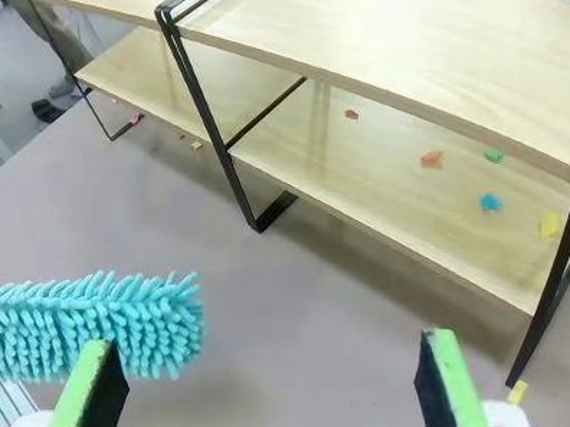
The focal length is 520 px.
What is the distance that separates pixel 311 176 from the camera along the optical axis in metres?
0.564

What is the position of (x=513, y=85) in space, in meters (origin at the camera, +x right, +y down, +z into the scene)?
(0.158, -0.088, 0.329)

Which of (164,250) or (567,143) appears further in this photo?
(164,250)

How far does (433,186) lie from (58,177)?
714mm

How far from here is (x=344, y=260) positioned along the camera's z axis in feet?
2.216

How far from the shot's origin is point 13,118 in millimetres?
2839

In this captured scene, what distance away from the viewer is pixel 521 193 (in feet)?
1.607

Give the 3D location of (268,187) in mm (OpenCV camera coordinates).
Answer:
(-25, -39, 788)

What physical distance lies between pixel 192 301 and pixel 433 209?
0.250 metres

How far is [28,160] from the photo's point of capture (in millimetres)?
990

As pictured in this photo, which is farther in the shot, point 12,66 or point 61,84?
point 12,66

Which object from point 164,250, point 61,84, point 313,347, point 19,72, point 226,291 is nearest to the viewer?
point 313,347

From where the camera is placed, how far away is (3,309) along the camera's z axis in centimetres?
41.9

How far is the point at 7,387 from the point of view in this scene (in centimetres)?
81.3

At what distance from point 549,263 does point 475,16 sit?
22.8 cm

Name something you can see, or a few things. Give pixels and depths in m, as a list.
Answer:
- shelves (393, 19): 0.405 m

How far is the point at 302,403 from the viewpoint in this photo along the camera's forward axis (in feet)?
1.854

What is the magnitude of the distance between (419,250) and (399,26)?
203mm
